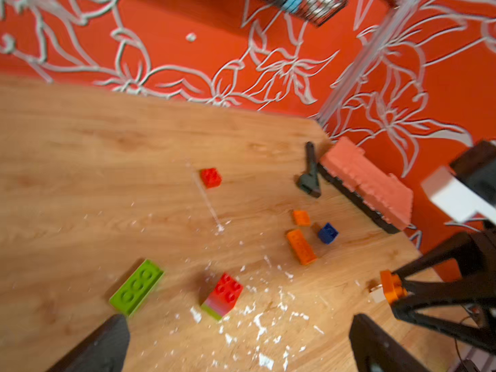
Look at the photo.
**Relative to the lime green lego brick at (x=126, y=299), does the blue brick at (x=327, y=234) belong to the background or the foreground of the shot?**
the background

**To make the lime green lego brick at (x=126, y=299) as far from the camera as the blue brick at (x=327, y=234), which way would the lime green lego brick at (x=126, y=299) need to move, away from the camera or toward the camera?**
away from the camera

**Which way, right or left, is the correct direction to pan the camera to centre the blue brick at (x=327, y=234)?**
right

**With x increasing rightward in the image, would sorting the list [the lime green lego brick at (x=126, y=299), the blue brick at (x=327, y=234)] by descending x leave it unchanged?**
no

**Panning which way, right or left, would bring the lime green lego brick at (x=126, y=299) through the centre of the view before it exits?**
left

